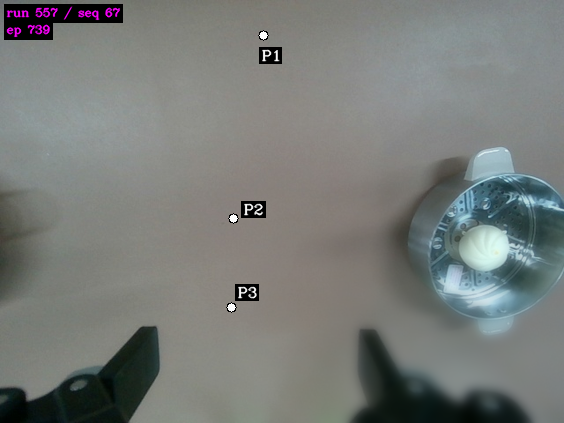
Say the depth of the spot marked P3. From the viewpoint of this photo, the spot marked P3 is 59.4cm away.
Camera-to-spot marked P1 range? The spot marked P1 appears at a camera distance of 50.7cm.
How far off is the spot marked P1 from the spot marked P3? The estimated distance from the spot marked P1 to the spot marked P3 is 44.4cm.
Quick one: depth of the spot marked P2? The spot marked P2 appears at a camera distance of 56.0cm.
